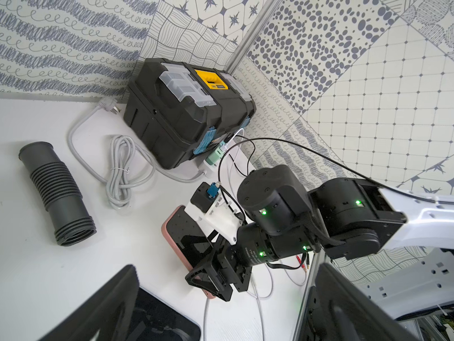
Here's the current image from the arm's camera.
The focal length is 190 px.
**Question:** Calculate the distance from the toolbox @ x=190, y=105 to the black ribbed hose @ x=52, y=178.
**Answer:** Approximately 26.0 cm.

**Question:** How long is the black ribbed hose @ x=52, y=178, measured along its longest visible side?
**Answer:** Approximately 16.6 cm.

